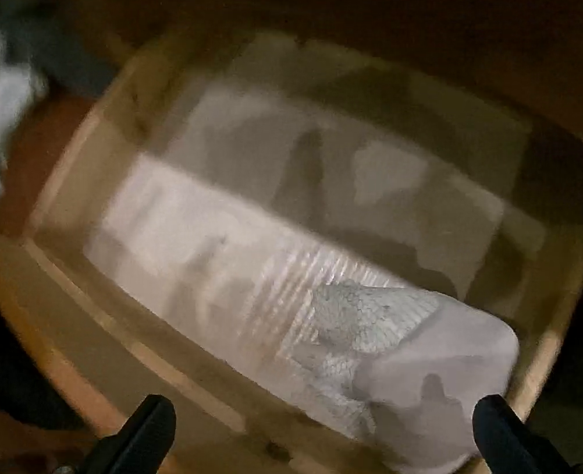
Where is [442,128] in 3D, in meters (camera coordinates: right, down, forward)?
(0.116, -0.090, 0.258)

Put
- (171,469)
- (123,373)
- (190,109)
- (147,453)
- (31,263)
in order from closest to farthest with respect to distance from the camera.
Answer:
(147,453) → (171,469) → (123,373) → (31,263) → (190,109)

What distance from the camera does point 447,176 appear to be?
0.810 feet

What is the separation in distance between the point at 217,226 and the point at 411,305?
161 millimetres

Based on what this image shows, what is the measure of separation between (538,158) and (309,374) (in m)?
0.242

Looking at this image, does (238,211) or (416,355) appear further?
(238,211)

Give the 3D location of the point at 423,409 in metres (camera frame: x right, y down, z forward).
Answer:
(0.063, 0.081, 0.148)

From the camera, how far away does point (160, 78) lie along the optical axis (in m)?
0.297

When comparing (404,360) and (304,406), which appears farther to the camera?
(304,406)

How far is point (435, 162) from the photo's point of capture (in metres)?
0.252

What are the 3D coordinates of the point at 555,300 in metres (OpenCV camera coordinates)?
(0.141, 0.029, 0.151)

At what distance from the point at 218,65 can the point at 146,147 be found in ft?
0.349

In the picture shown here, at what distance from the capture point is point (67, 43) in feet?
0.808

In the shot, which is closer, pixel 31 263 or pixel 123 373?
pixel 123 373

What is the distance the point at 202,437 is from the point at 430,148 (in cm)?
24.6

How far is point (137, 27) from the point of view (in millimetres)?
255

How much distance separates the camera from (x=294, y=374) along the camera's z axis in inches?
9.12

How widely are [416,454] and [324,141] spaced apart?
0.749ft

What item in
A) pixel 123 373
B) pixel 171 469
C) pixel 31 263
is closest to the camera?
pixel 171 469

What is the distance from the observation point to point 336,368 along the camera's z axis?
0.608ft

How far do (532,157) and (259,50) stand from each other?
264 mm

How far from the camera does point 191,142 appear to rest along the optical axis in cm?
30.6

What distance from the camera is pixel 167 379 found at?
18.0cm
